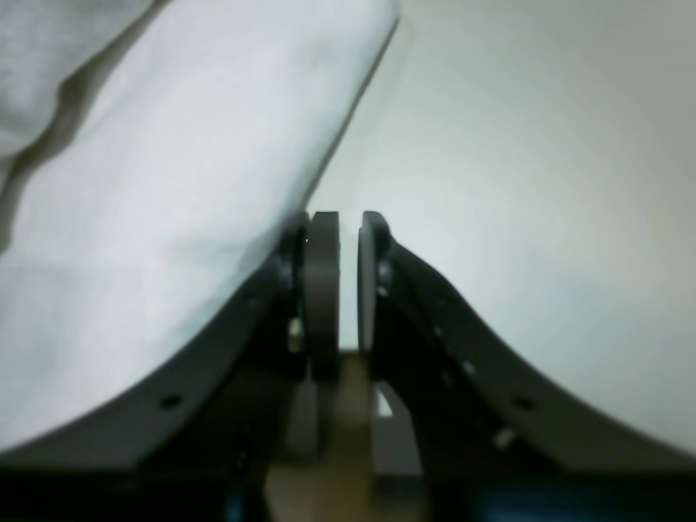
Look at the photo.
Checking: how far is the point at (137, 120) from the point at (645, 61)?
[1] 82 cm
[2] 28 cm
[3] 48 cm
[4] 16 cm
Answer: [4]
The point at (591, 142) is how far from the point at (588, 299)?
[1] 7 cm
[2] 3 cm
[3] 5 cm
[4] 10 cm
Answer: [3]
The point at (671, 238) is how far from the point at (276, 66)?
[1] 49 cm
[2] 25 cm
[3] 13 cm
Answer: [3]
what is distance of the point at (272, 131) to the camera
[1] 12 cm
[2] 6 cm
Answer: [1]
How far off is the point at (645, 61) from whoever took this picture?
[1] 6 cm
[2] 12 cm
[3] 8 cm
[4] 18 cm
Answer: [2]
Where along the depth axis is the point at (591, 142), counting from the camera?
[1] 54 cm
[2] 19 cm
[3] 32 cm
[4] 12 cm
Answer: [4]
